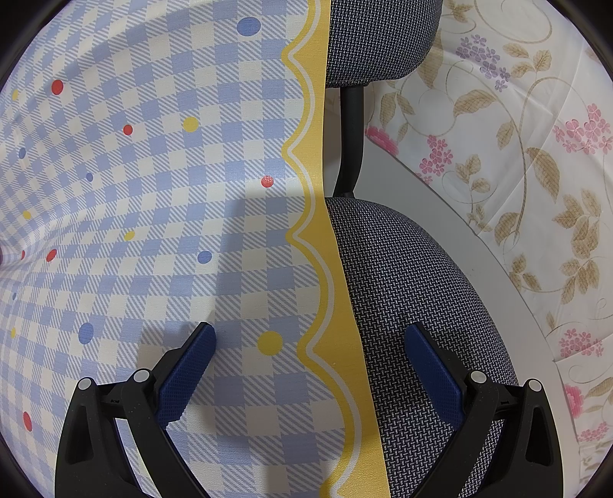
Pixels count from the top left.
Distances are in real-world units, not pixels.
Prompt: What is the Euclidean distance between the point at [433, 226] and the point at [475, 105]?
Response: 0.162 m.

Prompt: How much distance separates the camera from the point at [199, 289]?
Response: 0.126 m.

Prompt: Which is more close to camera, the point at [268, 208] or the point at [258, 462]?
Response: The point at [258, 462].

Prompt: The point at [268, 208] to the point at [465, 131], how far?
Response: 0.244 m.

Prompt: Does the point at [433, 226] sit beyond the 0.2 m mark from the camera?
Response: Yes.

